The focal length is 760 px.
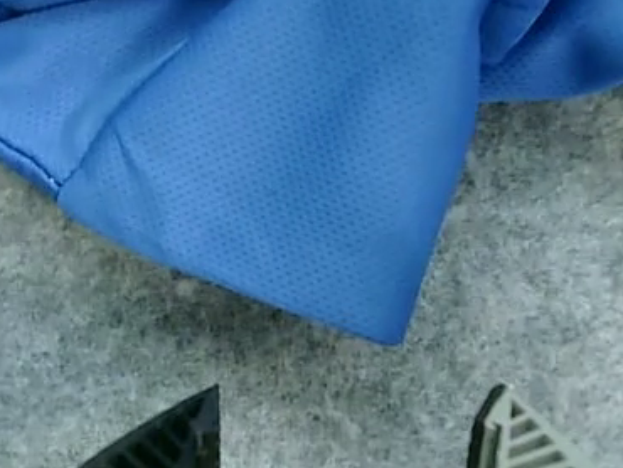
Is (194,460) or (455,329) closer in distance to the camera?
(194,460)

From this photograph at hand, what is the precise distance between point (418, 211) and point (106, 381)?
0.248ft

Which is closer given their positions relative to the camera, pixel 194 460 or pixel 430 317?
pixel 194 460

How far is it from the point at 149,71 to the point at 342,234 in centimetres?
5.4

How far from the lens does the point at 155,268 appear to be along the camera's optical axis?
0.519 ft

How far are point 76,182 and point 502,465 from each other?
0.083m

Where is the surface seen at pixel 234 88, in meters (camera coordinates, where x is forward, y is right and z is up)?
(0.128, -0.013, 0.024)

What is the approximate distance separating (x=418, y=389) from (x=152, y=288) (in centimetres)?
6.0

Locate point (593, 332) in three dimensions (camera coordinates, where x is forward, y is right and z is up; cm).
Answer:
(16.6, 5.9, -2.1)

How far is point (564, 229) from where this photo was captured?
16.6 centimetres

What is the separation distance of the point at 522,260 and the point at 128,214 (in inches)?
3.31

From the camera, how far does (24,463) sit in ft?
0.502

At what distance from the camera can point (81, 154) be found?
141mm

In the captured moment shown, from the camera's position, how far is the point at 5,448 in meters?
0.153

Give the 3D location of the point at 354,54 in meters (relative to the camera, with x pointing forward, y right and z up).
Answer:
(0.126, 0.007, 0.029)

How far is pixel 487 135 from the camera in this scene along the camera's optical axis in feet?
0.542

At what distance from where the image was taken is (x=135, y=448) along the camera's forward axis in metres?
0.110

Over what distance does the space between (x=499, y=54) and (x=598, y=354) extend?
66 mm

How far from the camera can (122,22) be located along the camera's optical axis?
0.151 m

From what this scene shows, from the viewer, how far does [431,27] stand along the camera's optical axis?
0.414ft
